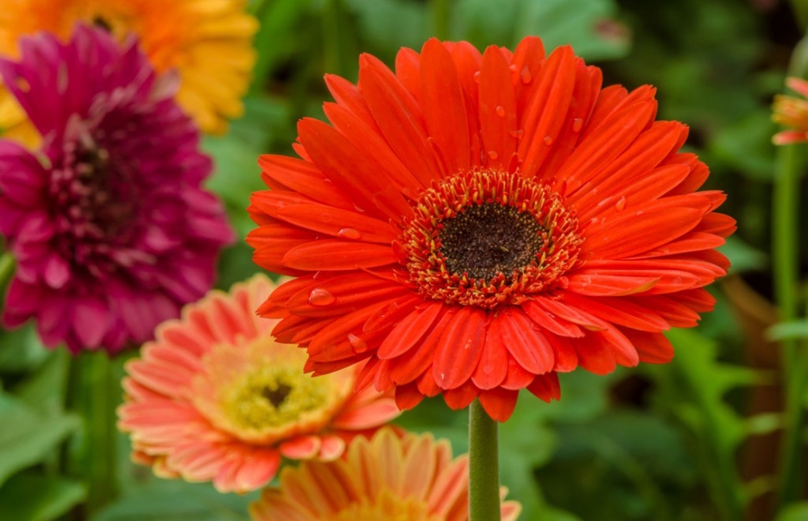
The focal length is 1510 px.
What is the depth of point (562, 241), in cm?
36.5
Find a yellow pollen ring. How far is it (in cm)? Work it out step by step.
Location: (267, 391)
Endpoints: (195, 384), (345, 400)
Apparent size = √((345 - 195)² + (400 - 384)²) = 151 px
Real size ≈ 4.2 cm
Depth = focal length · real size / apparent size = 1510 · 4.2 / 151 = 42.0 cm
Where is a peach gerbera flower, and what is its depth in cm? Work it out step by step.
Location: (237, 398)
Endpoints: (124, 384), (395, 415)
Apparent size = √((395 - 124)² + (415 - 384)²) = 273 px
Real size ≈ 7.6 cm
Depth = focal length · real size / apparent size = 1510 · 7.6 / 273 = 42.0 cm
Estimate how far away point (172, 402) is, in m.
0.417
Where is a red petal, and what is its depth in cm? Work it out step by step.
Location: (444, 106)
Endpoints: (430, 39), (459, 170)
Apparent size = √((459 - 430)² + (170 - 39)²) = 134 px
Real size ≈ 3.2 cm
Depth = focal length · real size / apparent size = 1510 · 3.2 / 134 = 36.1 cm
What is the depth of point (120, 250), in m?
0.483
